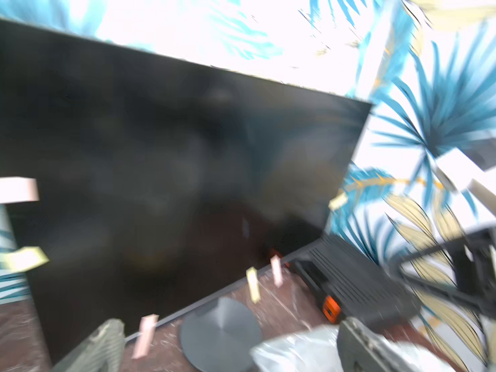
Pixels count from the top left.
1. Are my finger tips less than 0.52 meters off from the yellow sticky note @ <251, 272>?
Yes.
2. How far to go forward till I'm level with the pink sticky note @ <149, 321>?
0.166 meters.
3. The pink sticky note @ <149, 321>, relative to the gripper: left side or right side?
Left.
